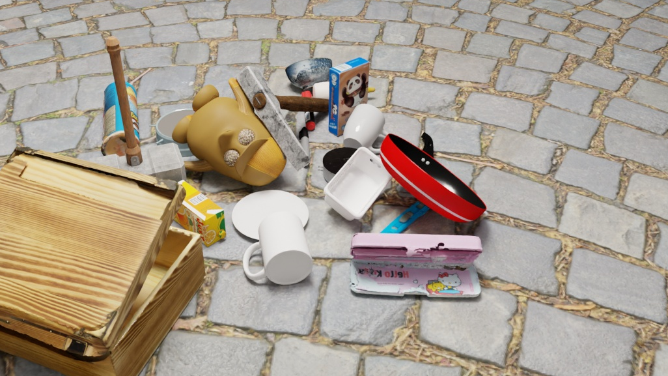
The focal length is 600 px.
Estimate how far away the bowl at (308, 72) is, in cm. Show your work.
Edge pixels: (289, 80), (332, 63)
Real size parallel to the image plane ≈ 11.0 cm
Size in the image = √((332 − 289)² + (80 − 63)²) = 46 px
Depth = focal length × real size ÷ size in the image = 600 × 11.0 ÷ 46 = 143.5 cm
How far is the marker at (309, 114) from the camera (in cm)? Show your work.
Edge pixels: (305, 89), (311, 131)
Real size parallel to the image plane ≈ 9.5 cm
Size in the image = √((311 − 305)² + (131 − 89)²) = 42 px
Depth = focal length × real size ÷ size in the image = 600 × 9.5 ÷ 42 = 135.7 cm
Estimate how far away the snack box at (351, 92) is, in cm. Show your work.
Edge pixels: (344, 62), (342, 134)
Real size parallel to the image plane ≈ 15.4 cm
Size in the image = √((344 − 342)² + (134 − 62)²) = 72 px
Depth = focal length × real size ÷ size in the image = 600 × 15.4 ÷ 72 = 128.3 cm
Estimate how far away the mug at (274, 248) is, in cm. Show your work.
Edge pixels: (279, 211), (279, 285)
Real size parallel to the image plane ≈ 11.7 cm
Size in the image = 285 − 211 = 74 px
Depth = focal length × real size ÷ size in the image = 600 × 11.7 ÷ 74 = 94.9 cm
